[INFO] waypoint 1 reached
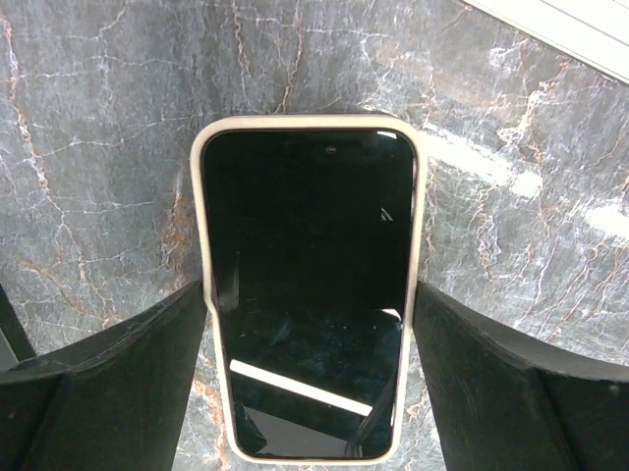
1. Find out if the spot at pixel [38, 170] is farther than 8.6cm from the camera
Yep.
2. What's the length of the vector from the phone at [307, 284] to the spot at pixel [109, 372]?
7.0cm.
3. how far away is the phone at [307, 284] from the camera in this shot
13.5cm.
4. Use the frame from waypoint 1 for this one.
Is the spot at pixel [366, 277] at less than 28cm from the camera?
Yep.
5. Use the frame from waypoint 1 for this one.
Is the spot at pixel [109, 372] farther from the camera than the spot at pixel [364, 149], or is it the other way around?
The spot at pixel [364, 149].
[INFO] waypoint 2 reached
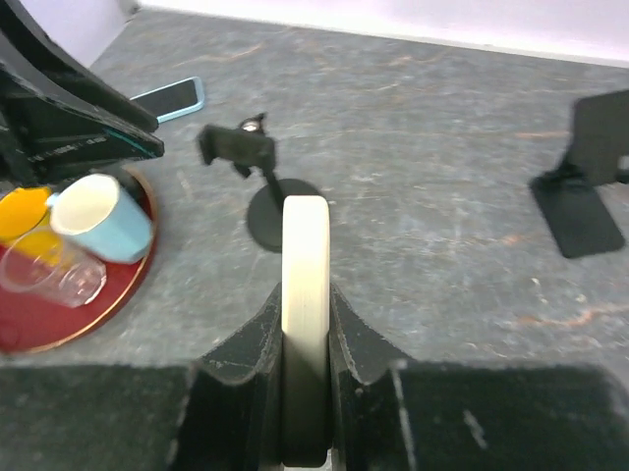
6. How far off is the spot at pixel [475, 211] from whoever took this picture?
49.0cm.
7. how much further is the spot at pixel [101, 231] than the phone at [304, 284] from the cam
34.2cm.
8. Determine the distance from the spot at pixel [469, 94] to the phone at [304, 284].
58.6cm.
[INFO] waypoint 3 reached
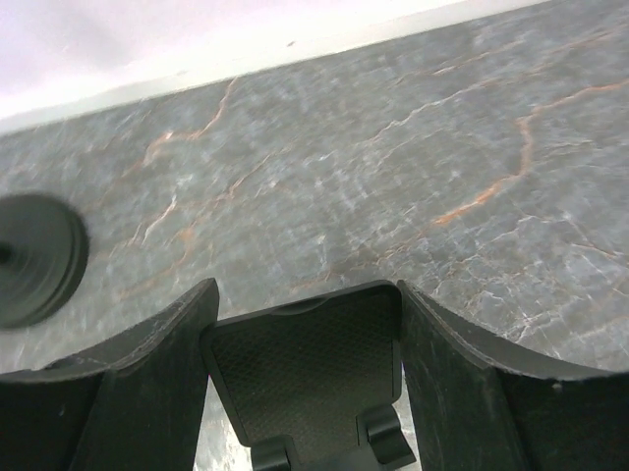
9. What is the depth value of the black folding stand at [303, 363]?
13.1cm.
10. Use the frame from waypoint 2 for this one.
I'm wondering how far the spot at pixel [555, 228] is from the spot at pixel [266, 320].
46.7cm.
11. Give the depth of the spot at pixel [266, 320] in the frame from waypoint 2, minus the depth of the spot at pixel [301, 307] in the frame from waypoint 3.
-2.3cm.
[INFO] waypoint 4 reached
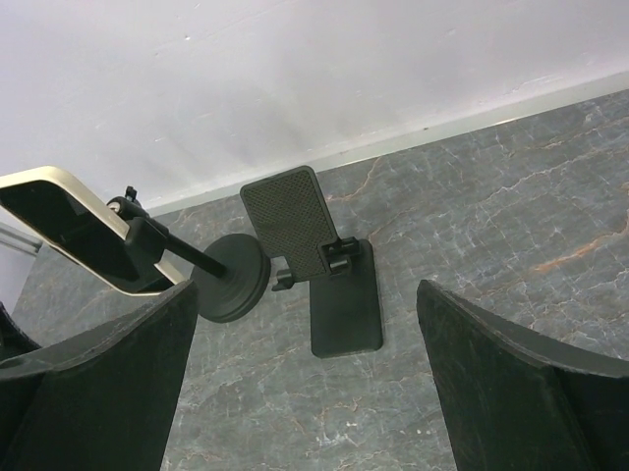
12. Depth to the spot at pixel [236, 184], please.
54.9cm.
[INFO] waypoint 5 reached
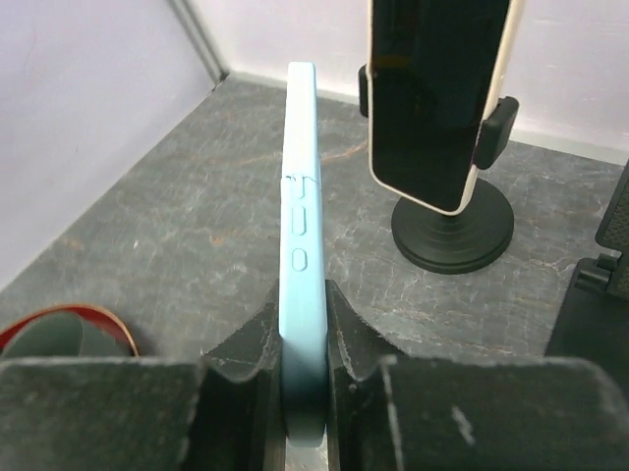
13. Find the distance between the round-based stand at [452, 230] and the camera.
35.3cm.
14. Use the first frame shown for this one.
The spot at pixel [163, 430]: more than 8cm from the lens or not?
Yep.
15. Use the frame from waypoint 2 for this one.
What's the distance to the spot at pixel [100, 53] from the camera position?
81.1cm.
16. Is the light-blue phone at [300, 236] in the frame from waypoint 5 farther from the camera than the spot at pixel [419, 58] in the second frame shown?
Nope.
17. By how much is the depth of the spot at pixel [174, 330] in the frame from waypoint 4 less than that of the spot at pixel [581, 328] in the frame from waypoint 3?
11.6cm.
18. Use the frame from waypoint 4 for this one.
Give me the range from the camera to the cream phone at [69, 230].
28.9cm.
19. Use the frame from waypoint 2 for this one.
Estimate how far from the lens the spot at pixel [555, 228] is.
45.6cm.
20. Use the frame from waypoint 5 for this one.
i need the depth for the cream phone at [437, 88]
20.4cm.
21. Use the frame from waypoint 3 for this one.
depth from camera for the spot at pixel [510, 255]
25.8cm.
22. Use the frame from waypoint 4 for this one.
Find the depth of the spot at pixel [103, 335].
9.2cm.
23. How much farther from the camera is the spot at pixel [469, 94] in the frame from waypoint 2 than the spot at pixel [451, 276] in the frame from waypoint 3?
32.3cm.
